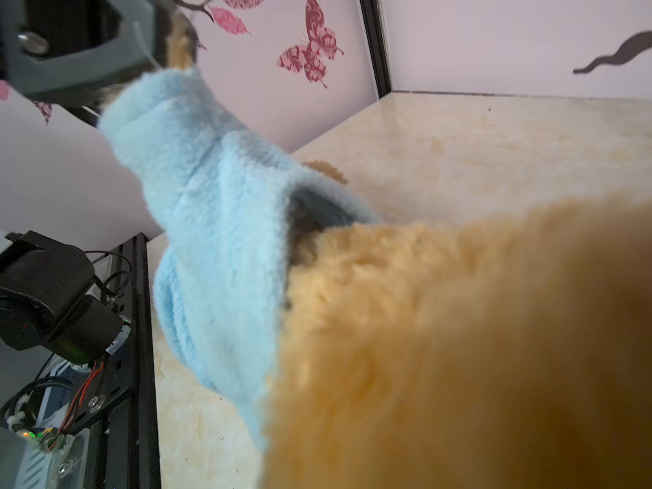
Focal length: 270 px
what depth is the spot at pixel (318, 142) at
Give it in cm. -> 66.0 centimetres
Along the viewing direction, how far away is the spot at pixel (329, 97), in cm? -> 72.8 centimetres
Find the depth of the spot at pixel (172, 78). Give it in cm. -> 8.5 centimetres
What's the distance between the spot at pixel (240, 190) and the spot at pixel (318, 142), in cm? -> 61.9 centimetres
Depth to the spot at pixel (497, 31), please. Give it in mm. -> 492 millimetres
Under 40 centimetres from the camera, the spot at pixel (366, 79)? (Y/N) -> N
